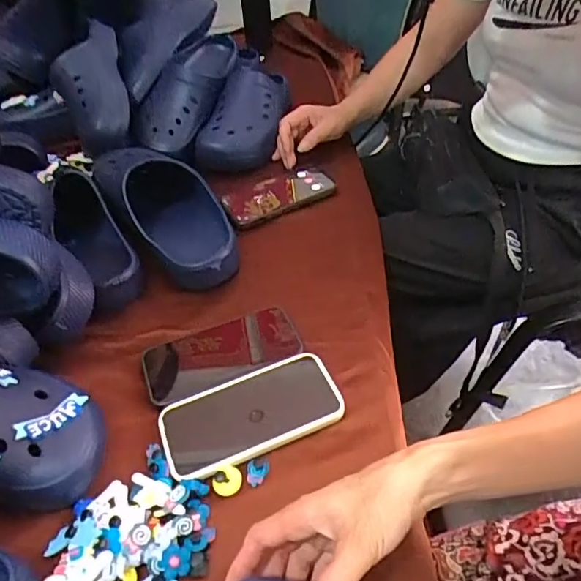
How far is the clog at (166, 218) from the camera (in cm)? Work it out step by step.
Edge pixels: (118, 149), (228, 280)
Actual size across the line of sight ≈ 22.5 cm
Size in pixels = √((228 - 118)² + (280 - 149)²) = 171 px
Focal length ≈ 520 px
Depth = focal length × actual size / size in pixels = 520 × 22.5 / 171 = 68.4 cm
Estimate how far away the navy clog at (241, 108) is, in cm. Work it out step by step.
Edge pixels: (260, 63), (203, 170)
Actual size across the line of sight ≈ 20.0 cm
Size in pixels = √((260 - 203)² + (170 - 63)²) = 121 px
Depth = focal length × actual size / size in pixels = 520 × 20.0 / 121 = 86.0 cm
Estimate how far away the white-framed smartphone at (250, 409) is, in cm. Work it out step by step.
Edge pixels: (165, 454), (336, 384)
Actual size across the line of sight ≈ 17.4 cm
Size in pixels = √((336 - 165)² + (454 - 384)²) = 185 px
Depth = focal length × actual size / size in pixels = 520 × 17.4 / 185 = 48.9 cm
